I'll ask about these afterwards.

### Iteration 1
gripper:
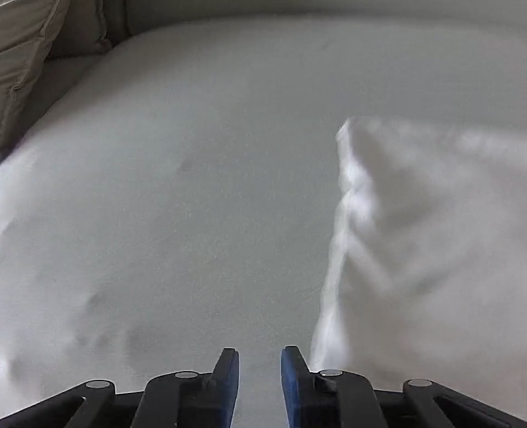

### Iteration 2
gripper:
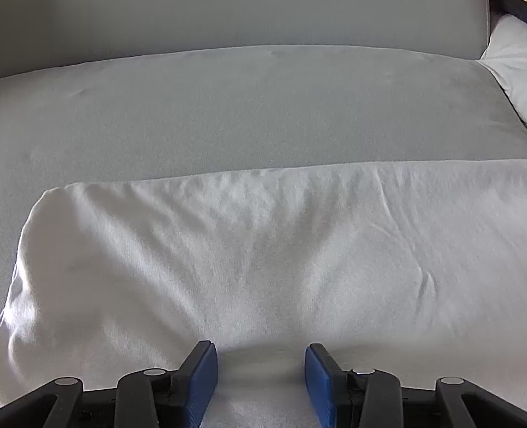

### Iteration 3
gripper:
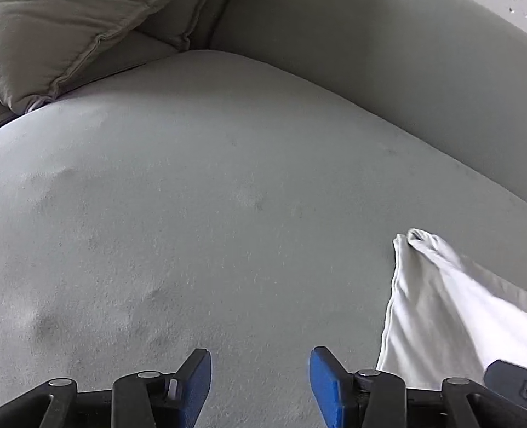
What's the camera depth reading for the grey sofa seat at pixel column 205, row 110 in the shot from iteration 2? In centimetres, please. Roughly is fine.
Estimated at 34 cm.
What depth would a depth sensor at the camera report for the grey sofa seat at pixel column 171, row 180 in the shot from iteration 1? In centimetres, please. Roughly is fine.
About 37 cm from the camera.
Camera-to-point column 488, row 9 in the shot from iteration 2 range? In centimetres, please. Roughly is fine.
49 cm, roughly.
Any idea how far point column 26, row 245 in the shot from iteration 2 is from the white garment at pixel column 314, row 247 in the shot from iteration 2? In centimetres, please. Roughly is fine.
16 cm or so.
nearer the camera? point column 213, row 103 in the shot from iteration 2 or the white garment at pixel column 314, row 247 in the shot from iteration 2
The nearer one is the white garment at pixel column 314, row 247 in the shot from iteration 2.
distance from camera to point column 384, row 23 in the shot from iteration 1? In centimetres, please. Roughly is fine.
56 cm from the camera.
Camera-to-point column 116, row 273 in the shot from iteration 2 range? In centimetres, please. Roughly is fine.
The camera is 19 cm from point column 116, row 273 in the shot from iteration 2.
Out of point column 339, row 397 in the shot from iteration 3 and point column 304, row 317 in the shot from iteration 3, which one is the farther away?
My answer is point column 304, row 317 in the shot from iteration 3.
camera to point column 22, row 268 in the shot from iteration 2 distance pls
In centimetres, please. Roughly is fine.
Somewhere near 19 cm.
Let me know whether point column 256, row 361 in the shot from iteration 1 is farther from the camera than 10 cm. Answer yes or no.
yes
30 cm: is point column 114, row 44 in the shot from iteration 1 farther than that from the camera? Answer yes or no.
yes
